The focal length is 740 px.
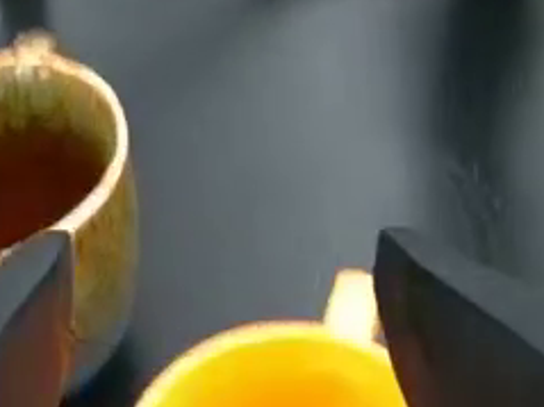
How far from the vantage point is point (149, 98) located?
0.41 meters

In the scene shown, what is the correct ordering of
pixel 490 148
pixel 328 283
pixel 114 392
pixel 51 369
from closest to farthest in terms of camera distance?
1. pixel 51 369
2. pixel 114 392
3. pixel 328 283
4. pixel 490 148

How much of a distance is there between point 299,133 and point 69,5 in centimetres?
19.6

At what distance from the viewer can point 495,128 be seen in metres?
0.39

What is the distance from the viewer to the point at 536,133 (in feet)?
1.28

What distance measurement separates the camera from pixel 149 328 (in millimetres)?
308

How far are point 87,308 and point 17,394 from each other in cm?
15.3

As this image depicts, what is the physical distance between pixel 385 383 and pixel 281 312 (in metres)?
0.12

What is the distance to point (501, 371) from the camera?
0.08 m

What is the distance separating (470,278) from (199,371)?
0.12m

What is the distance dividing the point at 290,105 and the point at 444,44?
0.342 ft

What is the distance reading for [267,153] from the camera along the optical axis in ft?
1.24

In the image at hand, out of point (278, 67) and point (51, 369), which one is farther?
point (278, 67)

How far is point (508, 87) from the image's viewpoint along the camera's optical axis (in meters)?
0.41

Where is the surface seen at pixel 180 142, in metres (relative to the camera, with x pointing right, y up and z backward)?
(-0.049, 0.032, -0.384)

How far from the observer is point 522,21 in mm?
455

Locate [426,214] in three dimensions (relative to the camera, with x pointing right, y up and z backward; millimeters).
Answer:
(68, -4, -353)

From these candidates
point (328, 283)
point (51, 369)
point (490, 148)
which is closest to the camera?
point (51, 369)

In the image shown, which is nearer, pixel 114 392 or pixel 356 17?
pixel 114 392

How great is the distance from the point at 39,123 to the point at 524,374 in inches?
8.51

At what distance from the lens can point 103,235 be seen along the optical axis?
214 millimetres

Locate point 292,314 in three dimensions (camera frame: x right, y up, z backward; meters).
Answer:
(0.007, -0.045, -0.315)

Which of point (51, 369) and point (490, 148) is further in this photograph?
point (490, 148)
